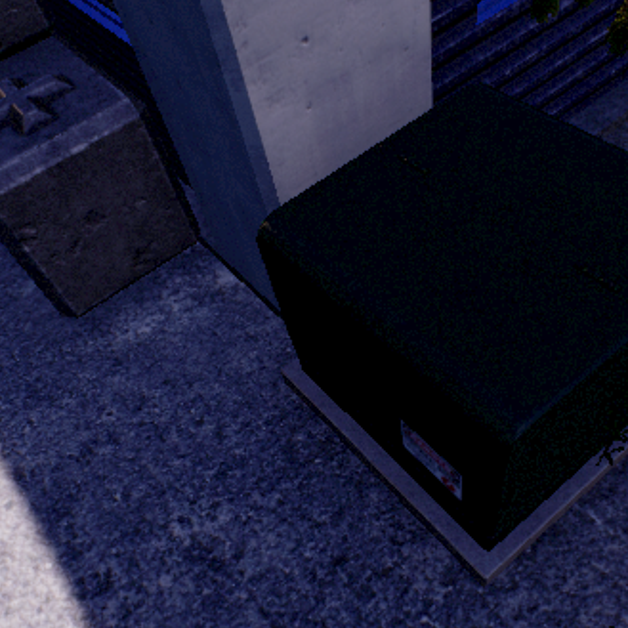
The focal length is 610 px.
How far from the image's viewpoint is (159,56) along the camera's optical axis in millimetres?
2794

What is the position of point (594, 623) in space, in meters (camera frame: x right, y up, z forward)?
(1.15, -1.27, 2.30)

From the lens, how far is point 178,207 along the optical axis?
3.78 m

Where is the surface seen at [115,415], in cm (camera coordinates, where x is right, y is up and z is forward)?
(-111, -59, 345)

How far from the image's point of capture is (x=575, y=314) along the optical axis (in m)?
1.96

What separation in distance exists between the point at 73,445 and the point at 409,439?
197 cm

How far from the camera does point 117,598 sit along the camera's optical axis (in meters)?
2.75

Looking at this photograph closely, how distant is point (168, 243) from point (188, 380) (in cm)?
89

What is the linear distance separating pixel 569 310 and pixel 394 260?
0.63 meters

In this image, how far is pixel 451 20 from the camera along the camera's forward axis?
3.12 m

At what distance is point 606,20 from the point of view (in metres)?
3.89

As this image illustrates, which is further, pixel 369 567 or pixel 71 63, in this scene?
pixel 71 63

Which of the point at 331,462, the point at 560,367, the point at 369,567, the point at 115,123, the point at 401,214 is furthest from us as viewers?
the point at 115,123

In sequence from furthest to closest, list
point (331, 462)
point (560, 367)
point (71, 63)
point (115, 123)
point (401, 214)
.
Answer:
point (71, 63) > point (115, 123) > point (331, 462) > point (401, 214) > point (560, 367)

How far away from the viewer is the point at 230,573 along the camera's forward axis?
8.94 feet

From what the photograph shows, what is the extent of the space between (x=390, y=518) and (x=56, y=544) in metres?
1.68

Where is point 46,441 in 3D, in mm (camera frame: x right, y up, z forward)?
(-1484, -736, 3417)

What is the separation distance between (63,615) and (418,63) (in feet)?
9.75

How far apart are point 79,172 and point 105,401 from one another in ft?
4.05

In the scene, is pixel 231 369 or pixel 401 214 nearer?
pixel 401 214

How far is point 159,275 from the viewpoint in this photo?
4.13 meters

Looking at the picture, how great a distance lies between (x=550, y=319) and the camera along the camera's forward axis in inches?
77.4
